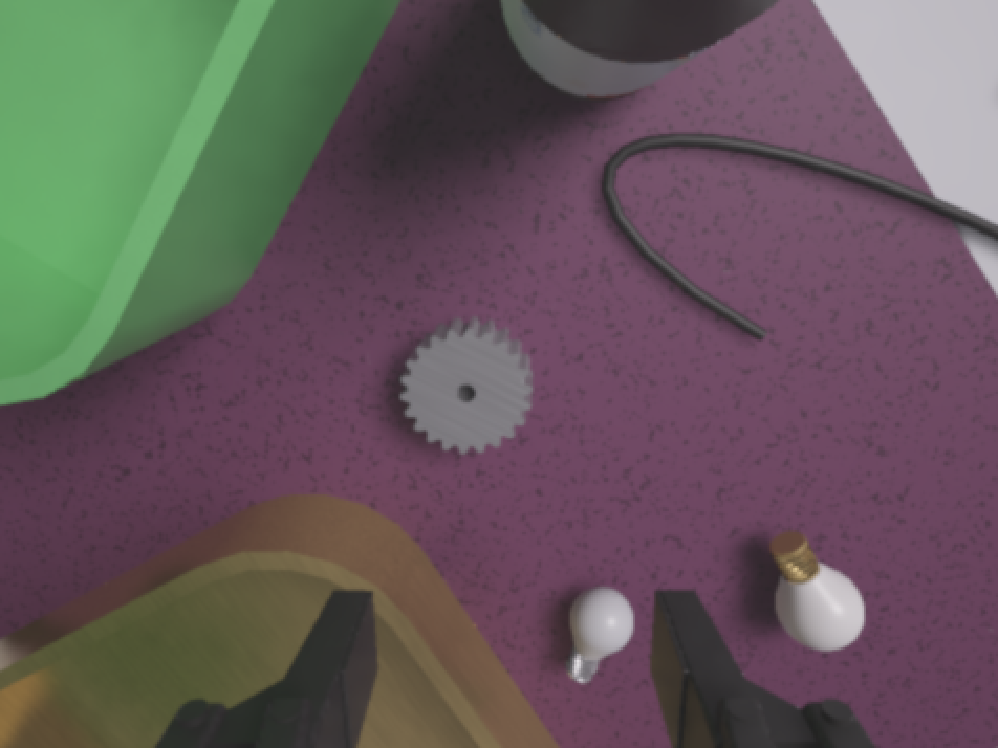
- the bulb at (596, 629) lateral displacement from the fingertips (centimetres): 3.1 right
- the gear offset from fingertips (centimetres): 1.3 left, 3.5 up, 9.0 forward
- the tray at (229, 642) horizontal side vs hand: left
